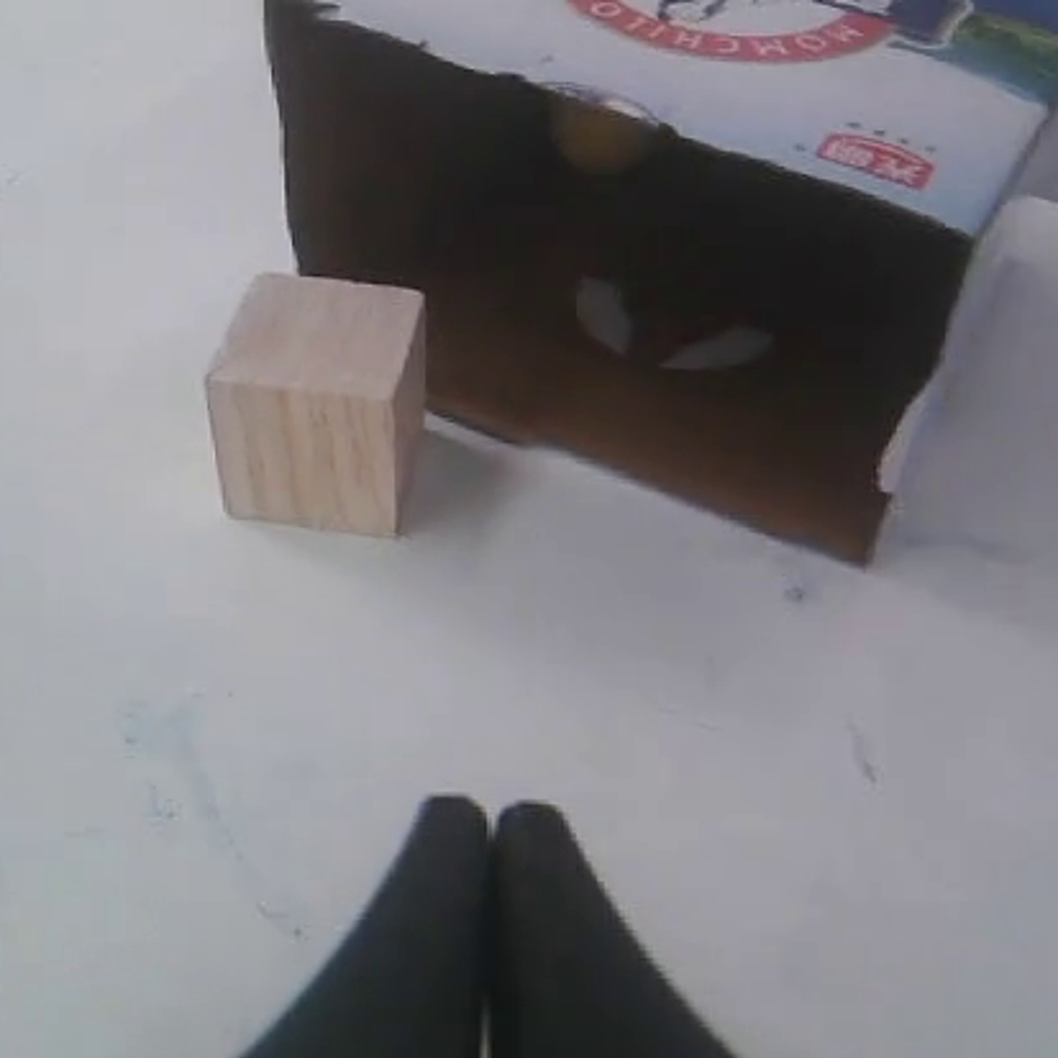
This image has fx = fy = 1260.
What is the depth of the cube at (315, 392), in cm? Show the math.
Physical span ≈ 8.2 cm
Edge pixels: (301, 525), (328, 281)
Span in pixels = √((328 − 301)² + (525 − 281)²) = 245 px
Distance from the camera = focal length × physical span / span in pixels = 1260 × 8.2 / 245 = 42.2 cm
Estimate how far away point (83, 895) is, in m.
0.34
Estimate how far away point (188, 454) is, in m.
0.46
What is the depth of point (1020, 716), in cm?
38.8
